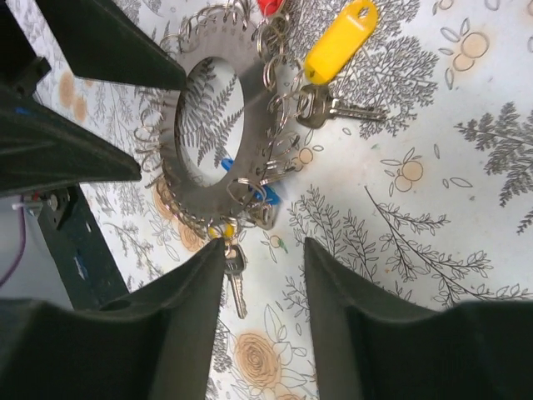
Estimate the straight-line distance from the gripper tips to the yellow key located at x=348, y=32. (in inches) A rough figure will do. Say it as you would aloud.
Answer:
Five inches
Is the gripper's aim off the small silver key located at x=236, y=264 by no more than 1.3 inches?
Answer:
No
